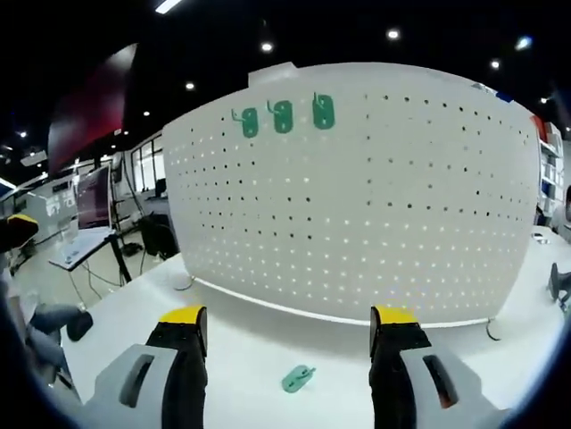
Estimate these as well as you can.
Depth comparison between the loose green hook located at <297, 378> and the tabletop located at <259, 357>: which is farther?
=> the tabletop
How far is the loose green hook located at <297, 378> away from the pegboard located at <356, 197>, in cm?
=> 24.1 centimetres
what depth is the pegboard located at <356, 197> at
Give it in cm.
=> 21.4 centimetres
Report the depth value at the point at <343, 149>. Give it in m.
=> 0.201 metres
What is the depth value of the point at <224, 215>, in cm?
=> 30.4 centimetres
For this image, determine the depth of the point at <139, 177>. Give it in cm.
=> 453.3 centimetres
